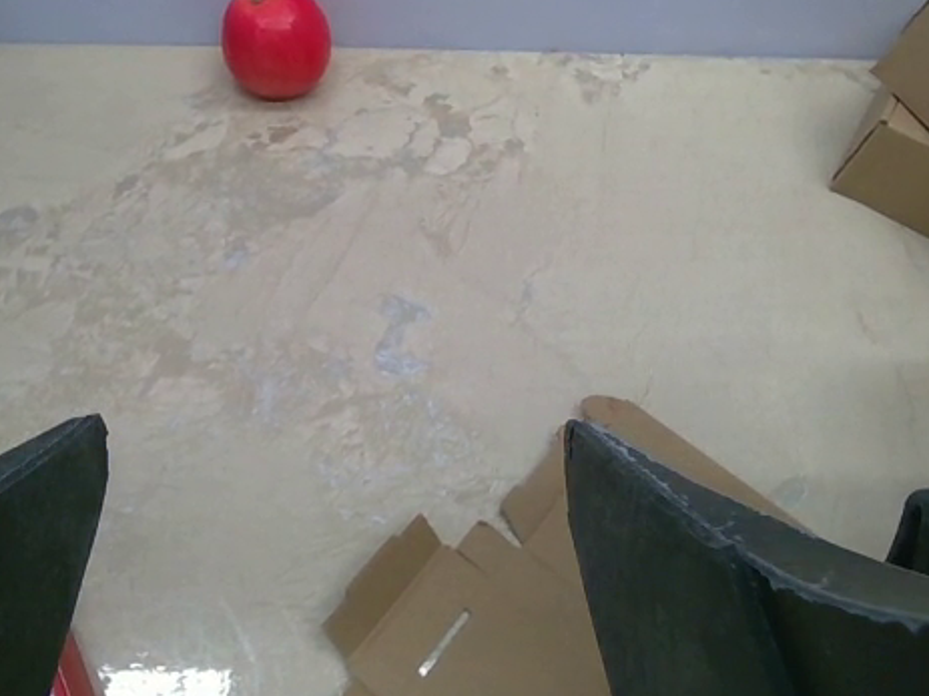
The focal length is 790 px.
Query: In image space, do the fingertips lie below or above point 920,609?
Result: Above.
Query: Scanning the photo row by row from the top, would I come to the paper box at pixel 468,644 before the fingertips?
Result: No.
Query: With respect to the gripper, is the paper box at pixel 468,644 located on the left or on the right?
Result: right
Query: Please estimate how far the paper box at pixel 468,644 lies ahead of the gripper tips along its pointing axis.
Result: About 52 millimetres.
